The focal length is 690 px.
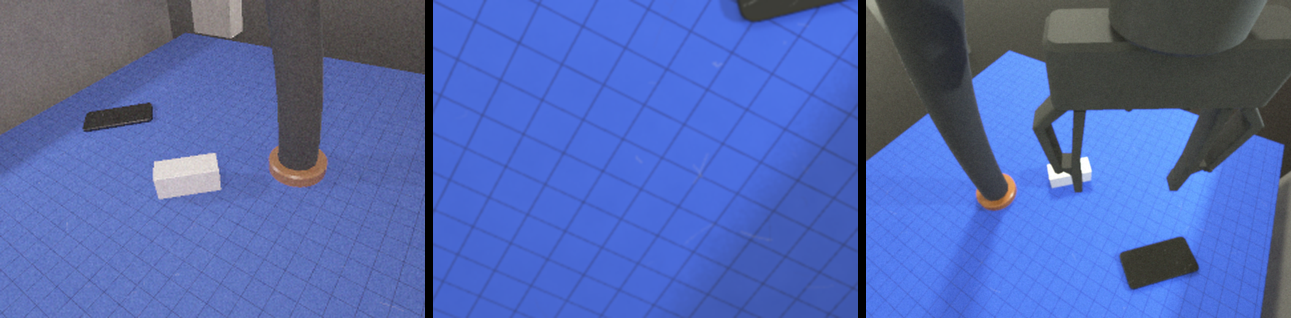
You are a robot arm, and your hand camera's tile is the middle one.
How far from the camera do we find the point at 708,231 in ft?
1.557

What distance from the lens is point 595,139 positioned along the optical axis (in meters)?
0.438

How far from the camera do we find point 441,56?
0.409 m

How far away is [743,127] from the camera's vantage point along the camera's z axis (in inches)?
16.89
